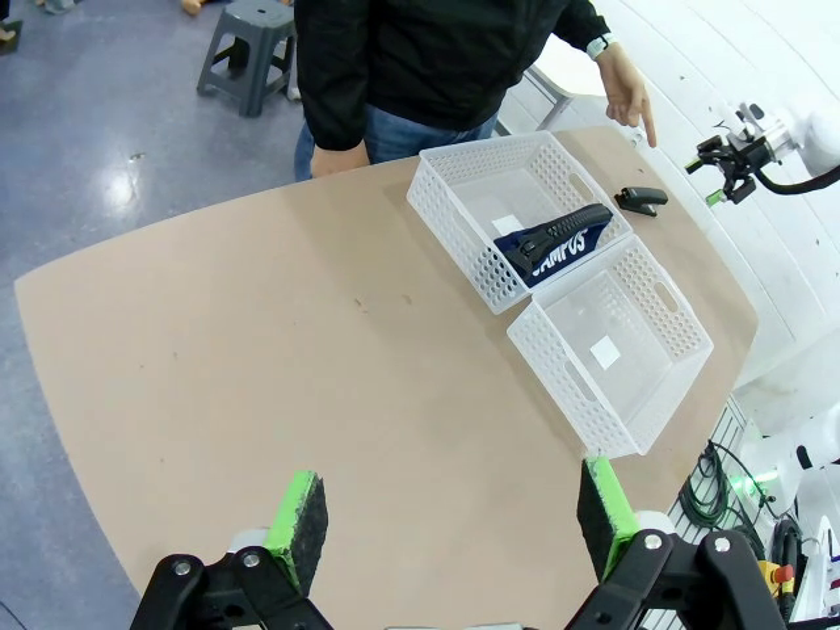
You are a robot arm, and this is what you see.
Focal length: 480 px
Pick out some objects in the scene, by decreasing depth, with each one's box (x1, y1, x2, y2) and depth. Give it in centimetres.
gray plastic stool: [197, 0, 295, 117]; 144.6 cm
black stapler: [614, 188, 669, 217]; 82.0 cm
white plastic basket: [408, 131, 631, 314]; 63.5 cm
white plastic basket: [508, 235, 713, 458]; 62.4 cm

